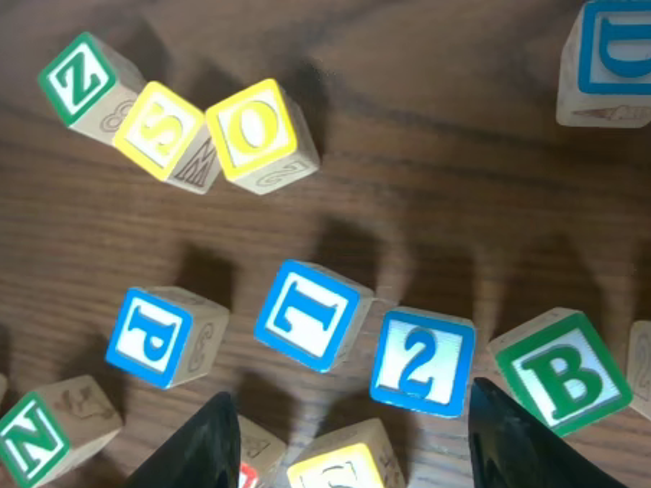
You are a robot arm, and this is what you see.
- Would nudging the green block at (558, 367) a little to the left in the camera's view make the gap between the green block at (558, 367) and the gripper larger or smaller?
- Smaller
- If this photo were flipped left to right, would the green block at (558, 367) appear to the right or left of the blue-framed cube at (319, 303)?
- Left
